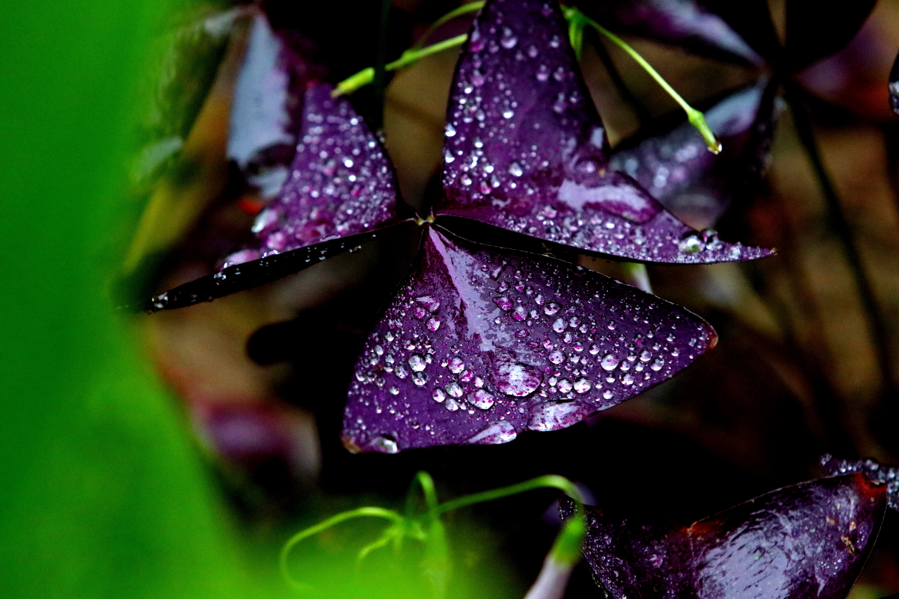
The z-distance from the camera to the triangular purple leaflet located at <508, 348> is 9.8 cm.
Weighing point <6, 145> against the thin green stalk located at <654, 75> for camera distance, the nearer is point <6, 145>.
Between point <530, 290> and point <671, 139>, the one that comes first in depth is point <530, 290>.
Point <176, 466> is at a depth of 5.4 cm.
The vector from the thin green stalk located at <654, 75> to the triangular purple leaflet located at <508, 348> has a length of 4.2 cm.
